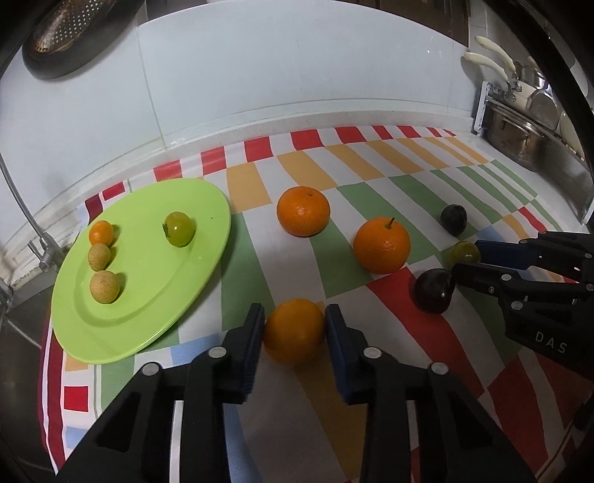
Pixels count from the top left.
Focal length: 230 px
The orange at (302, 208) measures 4.1 centimetres across.
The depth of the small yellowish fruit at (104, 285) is 13.2 centimetres.
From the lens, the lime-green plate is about 15.9 centimetres away.
